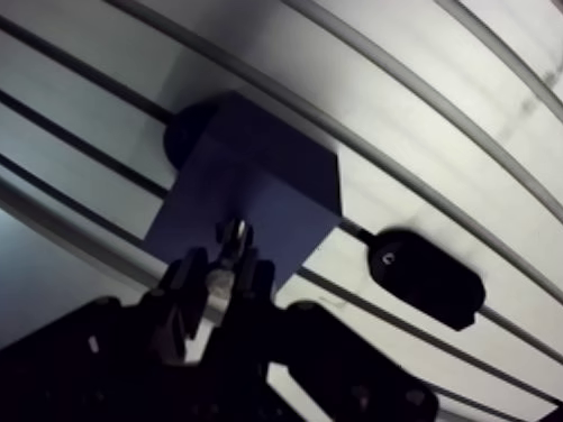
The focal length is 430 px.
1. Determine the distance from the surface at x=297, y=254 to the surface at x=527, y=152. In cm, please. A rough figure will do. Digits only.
16
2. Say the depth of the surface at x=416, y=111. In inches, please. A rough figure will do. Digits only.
9
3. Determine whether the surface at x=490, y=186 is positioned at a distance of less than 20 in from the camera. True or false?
True
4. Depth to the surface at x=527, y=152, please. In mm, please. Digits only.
240
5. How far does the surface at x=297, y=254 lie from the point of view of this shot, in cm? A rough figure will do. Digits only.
21
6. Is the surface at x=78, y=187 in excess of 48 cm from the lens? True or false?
False
